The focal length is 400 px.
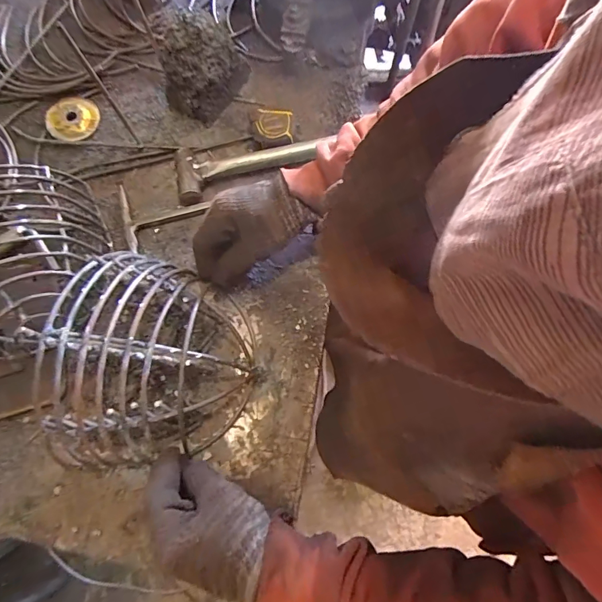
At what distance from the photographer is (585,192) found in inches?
3.98

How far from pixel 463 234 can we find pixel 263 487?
0.367 meters

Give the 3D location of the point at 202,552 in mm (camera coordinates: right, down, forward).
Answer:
(-76, 194, 311)

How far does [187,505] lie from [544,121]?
0.370 meters

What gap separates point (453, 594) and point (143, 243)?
0.483 meters

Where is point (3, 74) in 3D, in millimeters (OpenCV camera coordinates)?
(-421, -321, 570)

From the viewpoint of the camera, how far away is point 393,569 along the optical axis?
309 mm

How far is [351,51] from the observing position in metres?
0.581

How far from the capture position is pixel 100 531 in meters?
0.410

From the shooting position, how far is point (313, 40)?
1.997ft

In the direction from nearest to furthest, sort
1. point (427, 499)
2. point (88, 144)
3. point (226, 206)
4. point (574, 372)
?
point (574, 372) → point (226, 206) → point (427, 499) → point (88, 144)

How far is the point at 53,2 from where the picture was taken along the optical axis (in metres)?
0.599

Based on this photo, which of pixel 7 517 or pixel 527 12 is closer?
pixel 527 12

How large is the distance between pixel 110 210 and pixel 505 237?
0.531 m

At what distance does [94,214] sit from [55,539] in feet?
1.220

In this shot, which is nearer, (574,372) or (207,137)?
(574,372)

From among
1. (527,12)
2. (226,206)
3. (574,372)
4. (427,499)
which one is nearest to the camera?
(574,372)

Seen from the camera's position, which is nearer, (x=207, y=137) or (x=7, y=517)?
(x=7, y=517)

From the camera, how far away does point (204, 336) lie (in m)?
0.477

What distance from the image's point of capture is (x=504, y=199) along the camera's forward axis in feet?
0.404

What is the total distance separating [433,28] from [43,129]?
0.602 metres

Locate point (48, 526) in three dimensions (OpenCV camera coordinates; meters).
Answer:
(-0.258, 0.230, 0.412)

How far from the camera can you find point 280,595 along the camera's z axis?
307 millimetres
